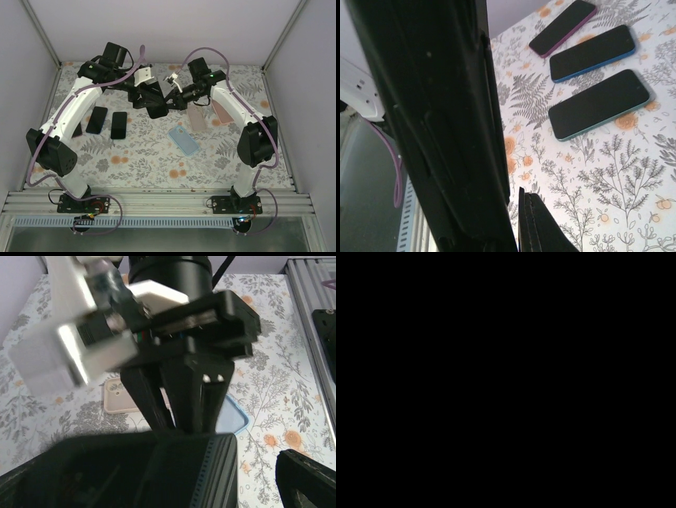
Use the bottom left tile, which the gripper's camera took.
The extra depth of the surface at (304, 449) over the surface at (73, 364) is 31 cm.
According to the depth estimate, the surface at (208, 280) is 15 cm from the camera.
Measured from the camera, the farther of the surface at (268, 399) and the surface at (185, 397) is the surface at (268, 399).
